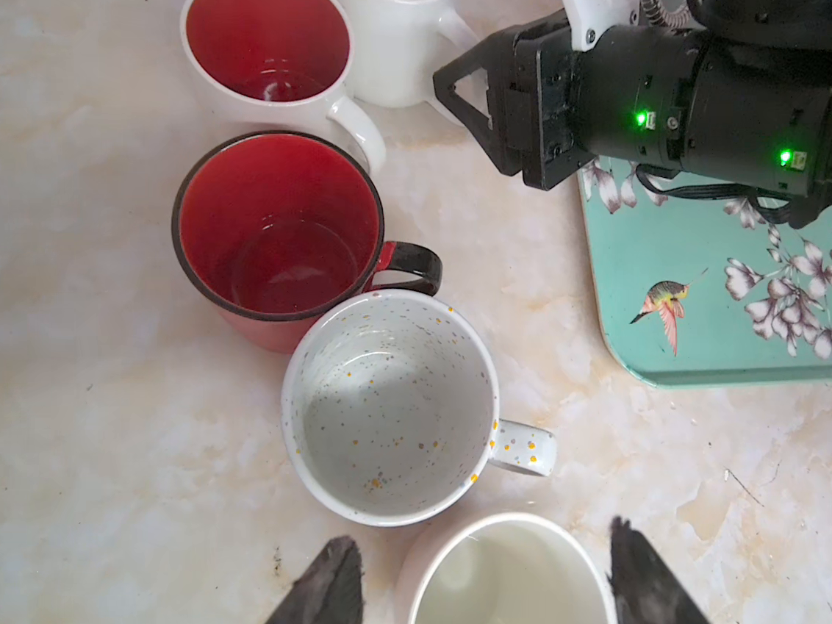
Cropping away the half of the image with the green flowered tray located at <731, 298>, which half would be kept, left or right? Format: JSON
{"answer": "left"}
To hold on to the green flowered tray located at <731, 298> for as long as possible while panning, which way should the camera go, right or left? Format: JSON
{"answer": "right"}
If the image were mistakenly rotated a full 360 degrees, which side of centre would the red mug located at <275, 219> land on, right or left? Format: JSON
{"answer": "left"}
